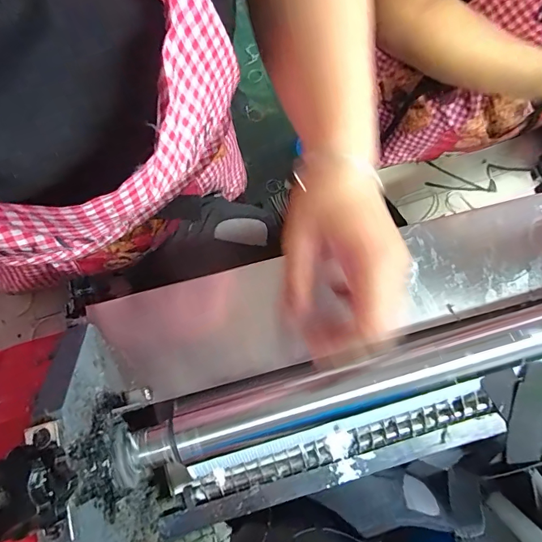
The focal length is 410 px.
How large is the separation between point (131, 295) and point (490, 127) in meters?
0.504

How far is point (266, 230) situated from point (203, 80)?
0.299m

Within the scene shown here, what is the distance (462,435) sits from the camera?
0.388 meters

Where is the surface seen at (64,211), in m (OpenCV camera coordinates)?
(-0.095, -0.027, 0.187)

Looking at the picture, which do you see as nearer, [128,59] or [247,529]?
[128,59]

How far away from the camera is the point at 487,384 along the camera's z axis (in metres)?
0.368

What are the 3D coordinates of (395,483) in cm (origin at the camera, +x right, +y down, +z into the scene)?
(14.0, 24.0, 45.0)

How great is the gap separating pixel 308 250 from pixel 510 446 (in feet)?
1.037

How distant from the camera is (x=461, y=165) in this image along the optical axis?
65.6 centimetres

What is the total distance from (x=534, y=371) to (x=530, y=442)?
0.281 feet

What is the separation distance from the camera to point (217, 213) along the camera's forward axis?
1.826ft

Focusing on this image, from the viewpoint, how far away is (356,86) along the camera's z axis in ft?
0.948

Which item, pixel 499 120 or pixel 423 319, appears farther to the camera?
pixel 499 120

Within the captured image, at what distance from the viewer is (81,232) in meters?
0.230

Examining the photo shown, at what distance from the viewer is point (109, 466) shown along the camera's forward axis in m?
0.282

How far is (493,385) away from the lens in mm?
369

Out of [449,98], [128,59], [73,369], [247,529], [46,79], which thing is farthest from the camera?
[449,98]

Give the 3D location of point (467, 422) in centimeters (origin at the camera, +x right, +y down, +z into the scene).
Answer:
(18.7, 14.5, 38.4)

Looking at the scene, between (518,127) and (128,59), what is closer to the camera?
(128,59)

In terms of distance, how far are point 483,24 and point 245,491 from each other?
0.501m

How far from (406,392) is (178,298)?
0.882ft

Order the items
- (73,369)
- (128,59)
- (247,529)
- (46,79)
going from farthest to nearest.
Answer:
(247,529) > (73,369) > (128,59) > (46,79)

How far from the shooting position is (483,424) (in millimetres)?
388
